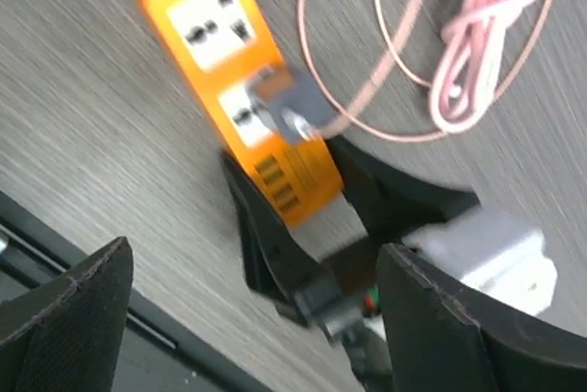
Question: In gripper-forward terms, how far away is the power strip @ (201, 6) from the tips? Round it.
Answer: 0.15 m.

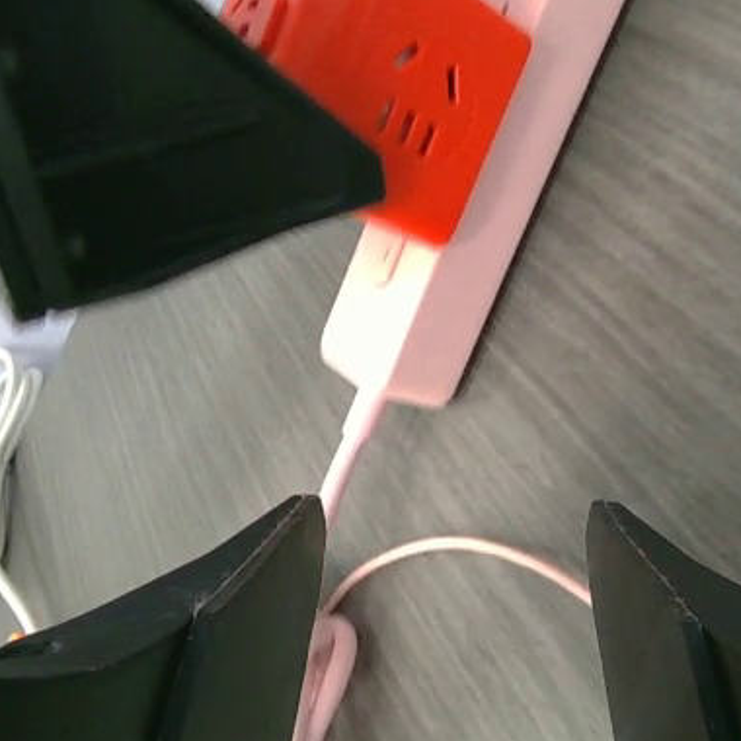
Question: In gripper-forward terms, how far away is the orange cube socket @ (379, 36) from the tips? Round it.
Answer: 0.09 m.

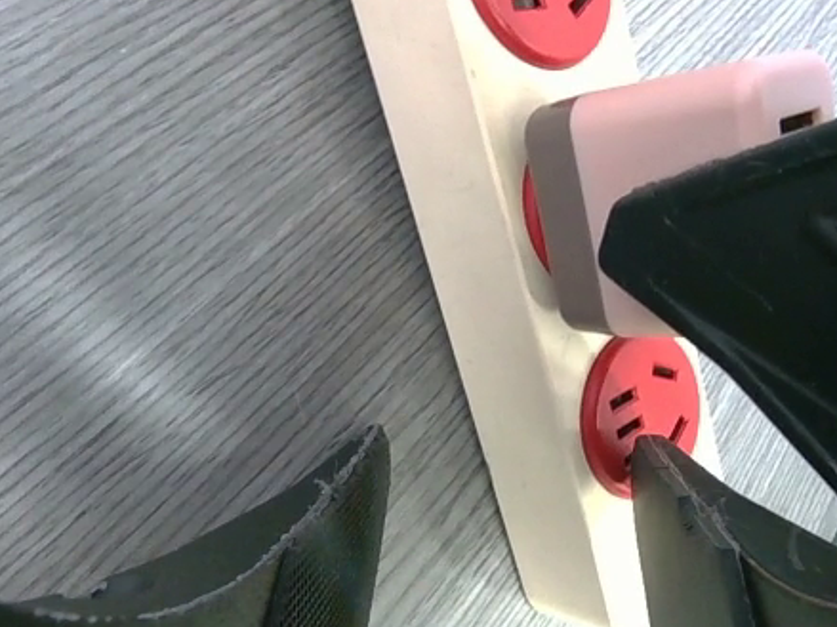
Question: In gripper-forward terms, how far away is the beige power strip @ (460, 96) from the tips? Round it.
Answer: 0.04 m.

